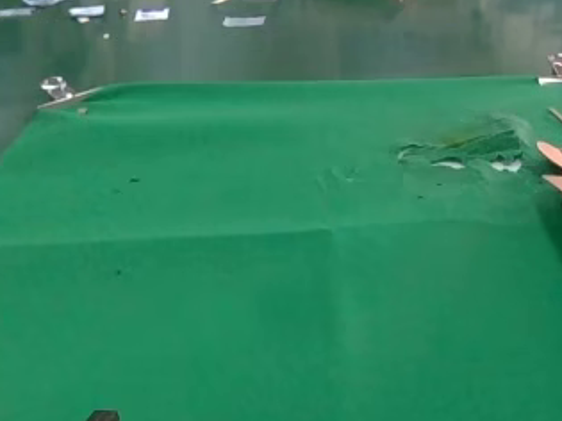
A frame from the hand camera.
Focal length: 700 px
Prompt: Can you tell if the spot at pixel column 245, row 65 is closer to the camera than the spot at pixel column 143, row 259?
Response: no

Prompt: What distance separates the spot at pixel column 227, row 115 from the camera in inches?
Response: 29.9 in

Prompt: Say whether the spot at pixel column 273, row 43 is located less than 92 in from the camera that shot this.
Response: no

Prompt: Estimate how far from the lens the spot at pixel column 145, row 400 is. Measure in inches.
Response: 16.7 in

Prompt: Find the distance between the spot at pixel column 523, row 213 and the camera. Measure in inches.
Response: 21.8 in

